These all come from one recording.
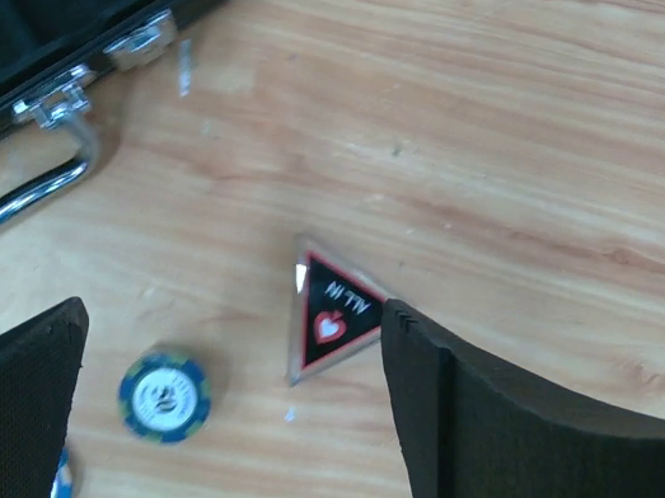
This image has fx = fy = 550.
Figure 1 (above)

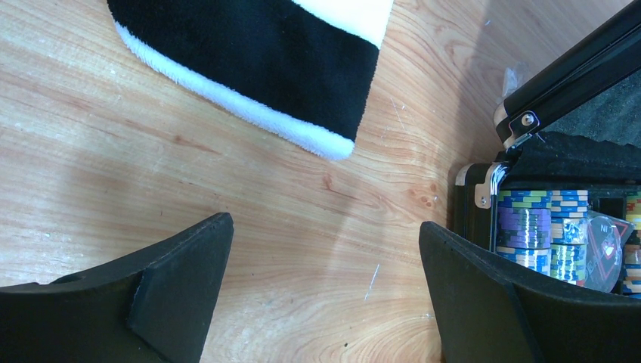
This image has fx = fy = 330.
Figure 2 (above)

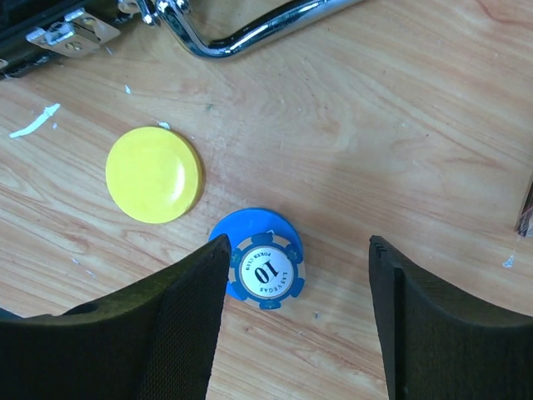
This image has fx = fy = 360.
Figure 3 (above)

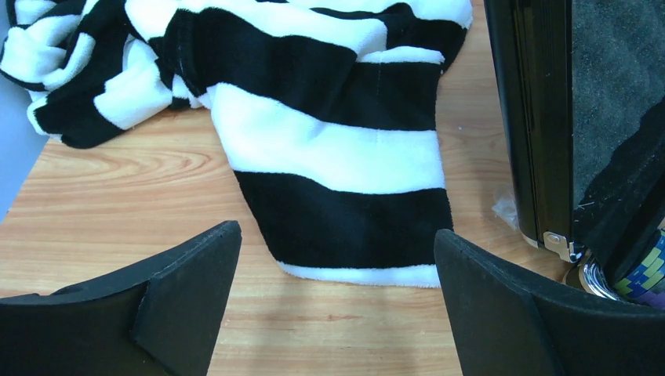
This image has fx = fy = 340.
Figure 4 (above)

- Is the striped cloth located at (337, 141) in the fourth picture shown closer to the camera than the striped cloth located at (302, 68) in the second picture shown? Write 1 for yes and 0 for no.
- 0
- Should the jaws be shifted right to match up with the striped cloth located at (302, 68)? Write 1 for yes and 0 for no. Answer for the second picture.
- 0
